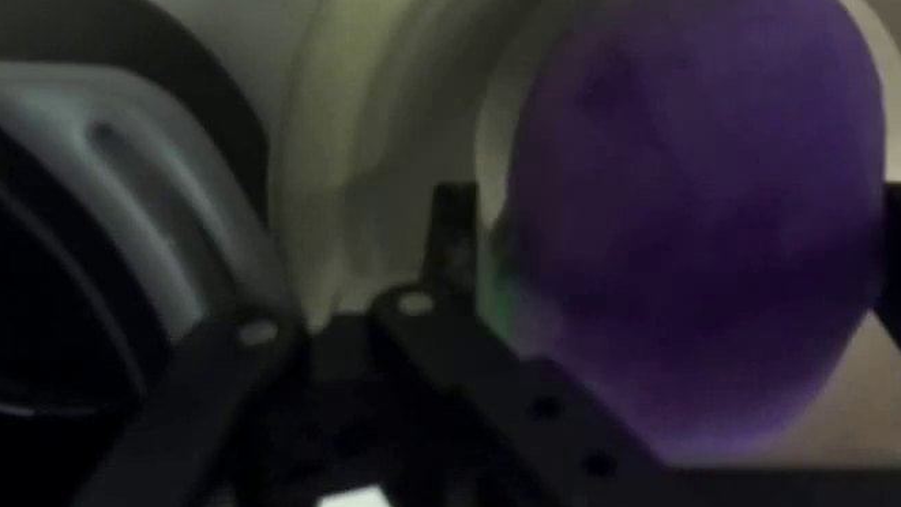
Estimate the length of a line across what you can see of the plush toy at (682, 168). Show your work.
True span ≈ 7.9 cm
Edge pixels: (512, 43), (872, 308)
Apparent span = √((872 - 512)² + (308 - 43)²) = 447 px
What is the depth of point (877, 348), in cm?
20.3
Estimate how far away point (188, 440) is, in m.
0.097
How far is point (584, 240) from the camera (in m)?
0.147
